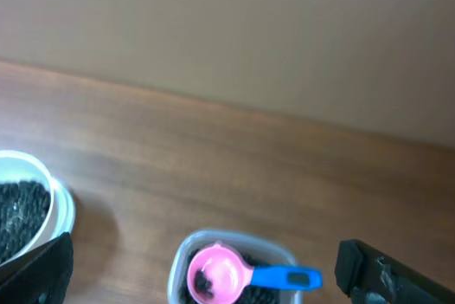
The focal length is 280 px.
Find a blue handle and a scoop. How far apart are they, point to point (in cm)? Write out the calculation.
Blue handle: at (290, 278), depth ≈ 33.5 cm
Scoop: at (218, 261), depth ≈ 37.7 cm
Offset across the image ≈ 8.5 cm
Depth offset = 37.7 - 33.5 = 4.2 cm
Straight-line distance = √(offset across the image² + depth offset²) = √(8.5² + 4.2²) = 9.5 cm
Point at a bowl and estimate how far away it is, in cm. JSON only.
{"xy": [268, 252], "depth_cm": 36.9}
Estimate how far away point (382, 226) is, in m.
0.469
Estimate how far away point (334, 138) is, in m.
0.565
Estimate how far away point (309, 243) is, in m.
0.446
